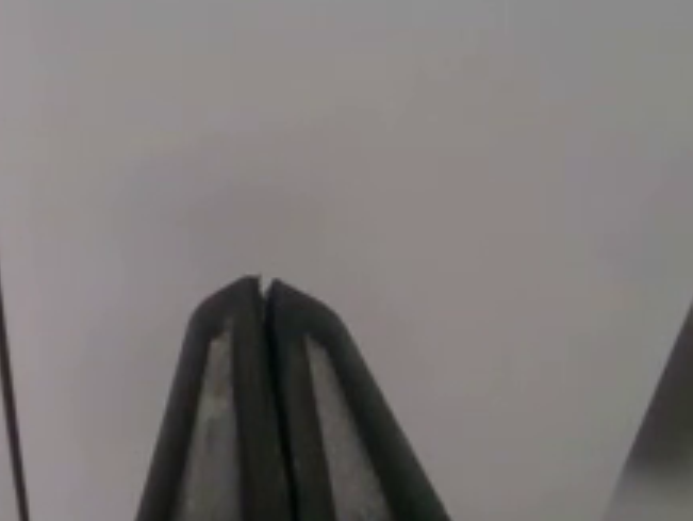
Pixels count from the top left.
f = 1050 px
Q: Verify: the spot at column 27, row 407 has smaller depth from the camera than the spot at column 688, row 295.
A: yes
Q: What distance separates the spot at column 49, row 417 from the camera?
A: 325 mm
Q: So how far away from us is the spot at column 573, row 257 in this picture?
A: 345 mm
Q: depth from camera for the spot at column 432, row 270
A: 333 mm
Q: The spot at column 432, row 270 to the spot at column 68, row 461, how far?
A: 134 mm
